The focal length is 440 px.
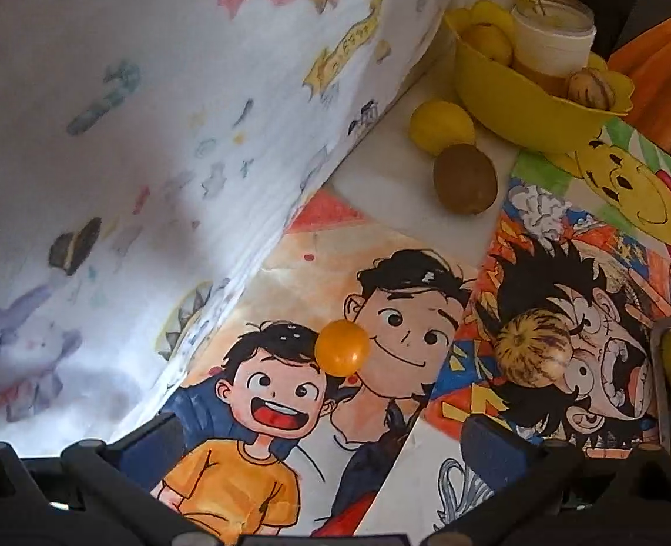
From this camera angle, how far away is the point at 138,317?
5.61 inches

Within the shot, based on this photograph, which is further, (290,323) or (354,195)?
(354,195)

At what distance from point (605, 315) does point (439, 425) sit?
0.192m

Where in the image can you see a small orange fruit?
(342, 346)

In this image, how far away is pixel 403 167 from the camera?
38.7 centimetres

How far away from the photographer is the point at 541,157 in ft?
1.405

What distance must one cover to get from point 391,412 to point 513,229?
0.656ft

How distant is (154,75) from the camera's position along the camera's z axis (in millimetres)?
97

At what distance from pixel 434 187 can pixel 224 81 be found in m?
0.283

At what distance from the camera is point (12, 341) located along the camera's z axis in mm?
93

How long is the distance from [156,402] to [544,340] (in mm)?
221

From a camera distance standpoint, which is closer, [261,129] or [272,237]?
[261,129]

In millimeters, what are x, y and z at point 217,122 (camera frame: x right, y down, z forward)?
(-37, -49, 130)

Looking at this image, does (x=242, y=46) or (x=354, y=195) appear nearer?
(x=242, y=46)

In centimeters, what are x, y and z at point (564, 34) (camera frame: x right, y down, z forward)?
(20.9, -22.2, 31.4)

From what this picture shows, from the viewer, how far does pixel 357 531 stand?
0.214 metres

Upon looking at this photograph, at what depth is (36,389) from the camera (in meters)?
0.108

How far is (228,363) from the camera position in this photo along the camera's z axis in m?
0.266
